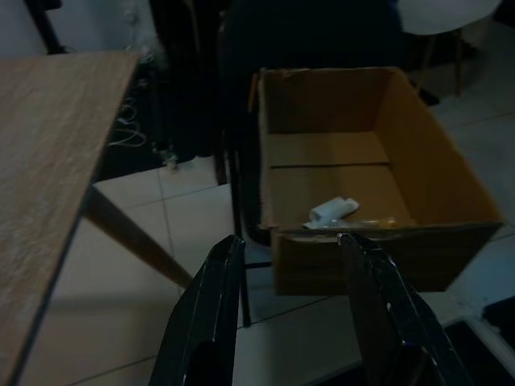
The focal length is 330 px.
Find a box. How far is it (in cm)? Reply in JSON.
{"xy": [348, 133], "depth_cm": 85.1}
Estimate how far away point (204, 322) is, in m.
0.070
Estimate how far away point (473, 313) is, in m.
0.926
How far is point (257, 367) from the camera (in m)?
0.843
